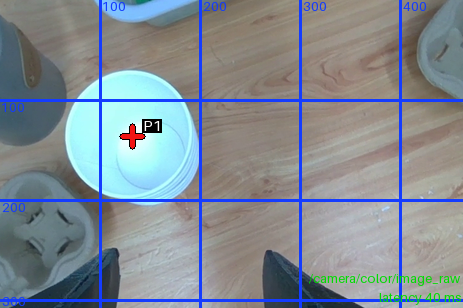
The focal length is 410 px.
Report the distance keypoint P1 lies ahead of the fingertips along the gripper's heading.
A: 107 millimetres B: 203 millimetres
B: 203 millimetres
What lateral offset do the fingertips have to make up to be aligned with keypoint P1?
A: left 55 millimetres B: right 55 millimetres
A: left 55 millimetres
